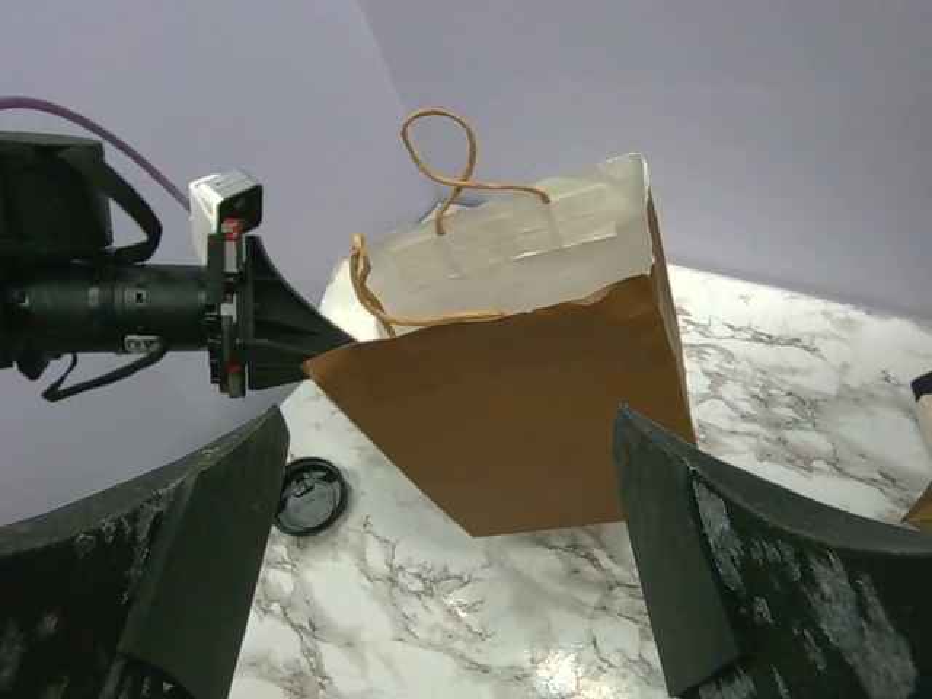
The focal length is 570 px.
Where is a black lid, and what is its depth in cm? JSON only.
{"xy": [312, 503], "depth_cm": 65.9}
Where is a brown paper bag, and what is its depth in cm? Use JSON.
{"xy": [492, 411], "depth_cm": 36.0}
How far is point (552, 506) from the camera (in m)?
0.449
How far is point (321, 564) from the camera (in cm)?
62.1
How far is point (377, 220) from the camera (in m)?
0.899
